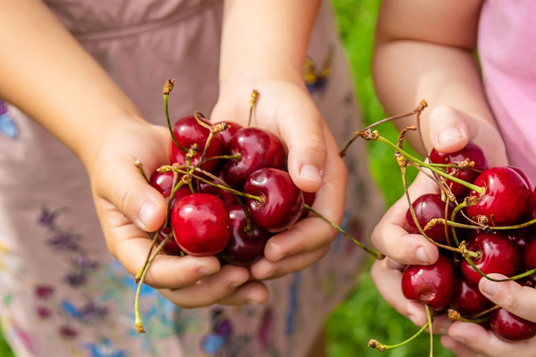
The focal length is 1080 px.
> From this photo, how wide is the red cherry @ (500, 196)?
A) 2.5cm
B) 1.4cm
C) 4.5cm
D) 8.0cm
A)
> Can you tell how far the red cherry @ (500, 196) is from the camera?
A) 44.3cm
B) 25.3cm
A)
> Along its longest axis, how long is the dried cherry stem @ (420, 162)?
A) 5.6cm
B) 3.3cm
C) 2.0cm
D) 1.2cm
A)
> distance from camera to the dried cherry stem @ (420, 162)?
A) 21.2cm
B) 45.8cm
B)
